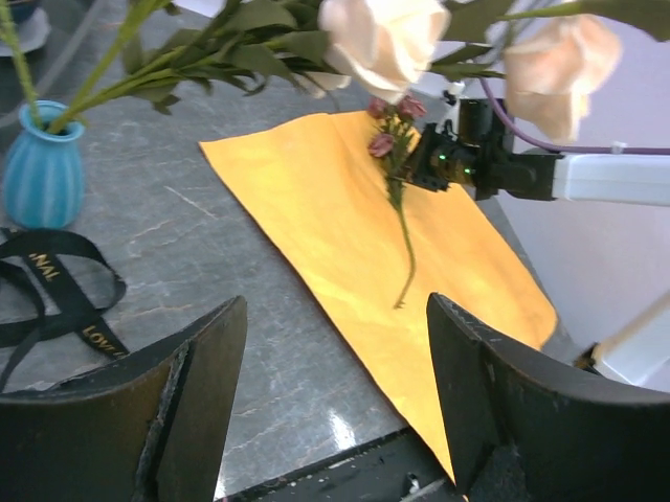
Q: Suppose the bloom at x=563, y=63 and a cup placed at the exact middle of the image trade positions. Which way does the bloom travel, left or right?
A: left
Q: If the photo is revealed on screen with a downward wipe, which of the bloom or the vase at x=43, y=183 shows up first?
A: the bloom
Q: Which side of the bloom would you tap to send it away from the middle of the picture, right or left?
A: left
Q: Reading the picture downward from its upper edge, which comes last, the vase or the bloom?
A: the vase
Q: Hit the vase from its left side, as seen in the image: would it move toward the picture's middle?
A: yes
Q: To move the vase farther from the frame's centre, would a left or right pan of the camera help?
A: right
